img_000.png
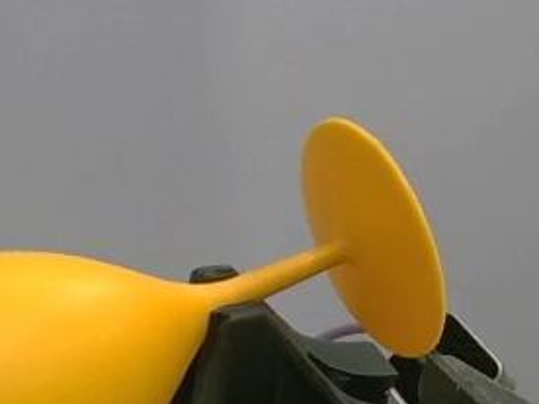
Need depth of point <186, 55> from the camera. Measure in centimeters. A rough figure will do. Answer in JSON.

{"result_cm": 77}

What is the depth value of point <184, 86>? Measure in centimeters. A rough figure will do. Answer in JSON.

{"result_cm": 78}

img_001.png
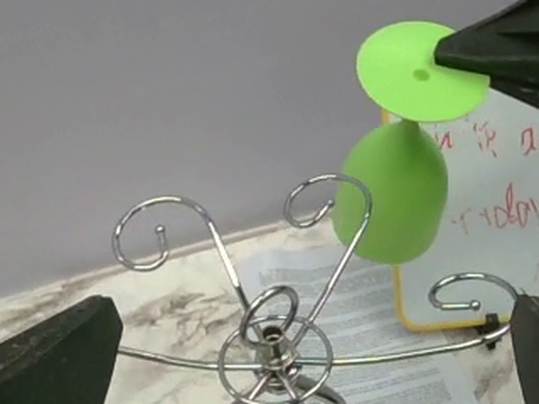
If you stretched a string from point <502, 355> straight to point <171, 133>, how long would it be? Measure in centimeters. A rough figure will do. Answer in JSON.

{"result_cm": 44}

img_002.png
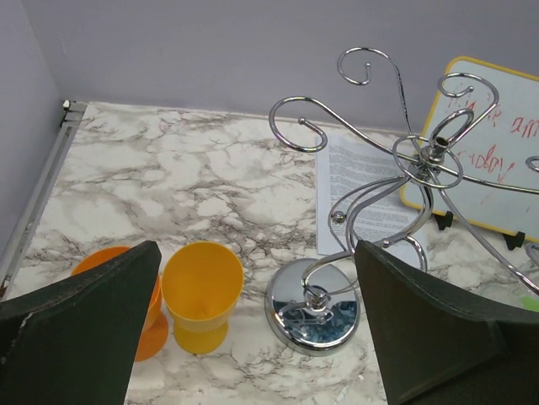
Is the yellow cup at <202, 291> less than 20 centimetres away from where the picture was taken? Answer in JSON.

{"result": false}

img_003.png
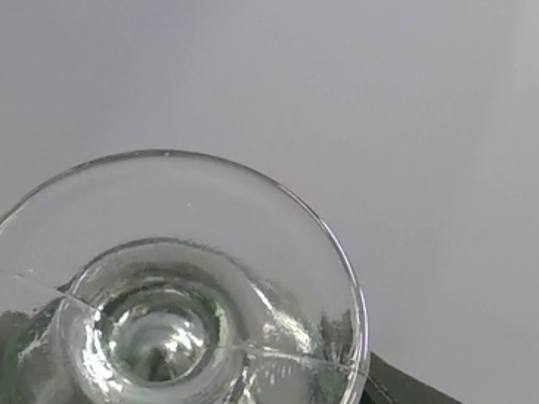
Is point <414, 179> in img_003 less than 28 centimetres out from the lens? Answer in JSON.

{"result": false}

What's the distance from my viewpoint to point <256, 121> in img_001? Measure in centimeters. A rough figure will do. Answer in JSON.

{"result_cm": 78}

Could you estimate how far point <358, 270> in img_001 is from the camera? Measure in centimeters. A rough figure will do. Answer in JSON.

{"result_cm": 80}

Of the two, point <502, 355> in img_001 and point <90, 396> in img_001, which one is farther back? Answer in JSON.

{"result": "point <502, 355> in img_001"}

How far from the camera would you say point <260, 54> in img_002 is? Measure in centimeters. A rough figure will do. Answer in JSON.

{"result_cm": 64}

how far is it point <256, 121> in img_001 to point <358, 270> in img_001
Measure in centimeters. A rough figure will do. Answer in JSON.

{"result_cm": 22}

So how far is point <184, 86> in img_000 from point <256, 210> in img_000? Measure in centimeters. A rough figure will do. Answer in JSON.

{"result_cm": 14}

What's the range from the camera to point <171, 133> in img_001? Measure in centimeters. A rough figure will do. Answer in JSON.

{"result_cm": 75}

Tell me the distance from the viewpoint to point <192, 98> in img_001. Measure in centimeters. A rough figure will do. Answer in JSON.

{"result_cm": 74}

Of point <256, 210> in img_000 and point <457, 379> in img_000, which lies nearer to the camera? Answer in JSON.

{"result": "point <457, 379> in img_000"}

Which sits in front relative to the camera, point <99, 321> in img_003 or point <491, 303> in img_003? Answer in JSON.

{"result": "point <99, 321> in img_003"}

